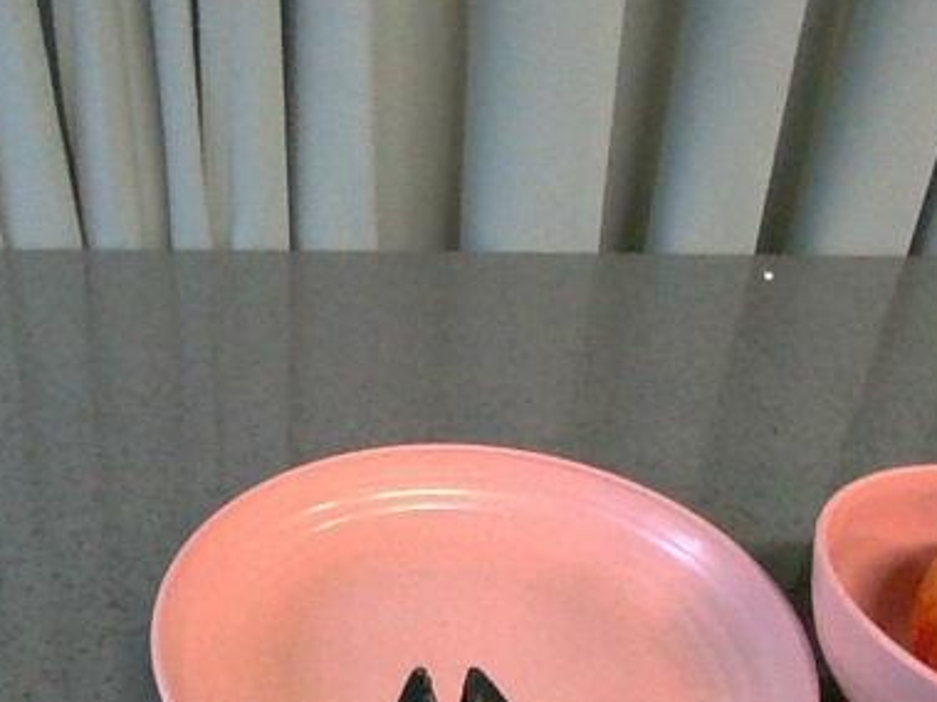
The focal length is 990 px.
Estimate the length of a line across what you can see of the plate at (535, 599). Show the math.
Real size: about 18.8 cm
Edge pixels: (153, 635), (816, 679)
Size in the image = sqrt((816 - 153)^2 + (679 - 635)^2) = 664 px
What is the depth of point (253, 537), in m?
0.344
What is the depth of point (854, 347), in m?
0.553
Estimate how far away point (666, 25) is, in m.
0.619
